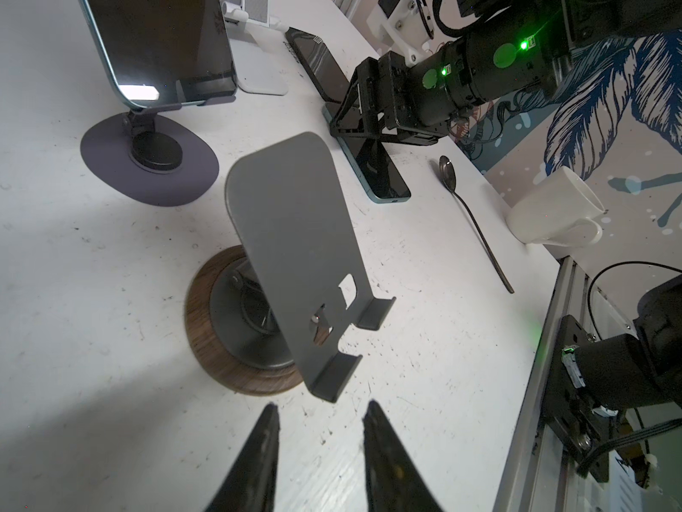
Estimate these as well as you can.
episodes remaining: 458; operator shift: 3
> How far is the spot at pixel <354, 426> from where the picture was taken?
~186 mm.
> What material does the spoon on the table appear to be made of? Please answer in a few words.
Shiny metal
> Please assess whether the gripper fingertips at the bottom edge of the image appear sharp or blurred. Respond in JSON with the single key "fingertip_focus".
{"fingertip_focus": "blurred"}
> Give the depth of the spoon at <447, 172> relative to the camera.
~449 mm.
> From the viewpoint of this shot, is the white mug at <555, 208> under 900 mm away? True or false?
True.
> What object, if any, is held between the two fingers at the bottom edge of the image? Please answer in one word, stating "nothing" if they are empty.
Nothing
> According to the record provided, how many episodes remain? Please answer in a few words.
458 episodes
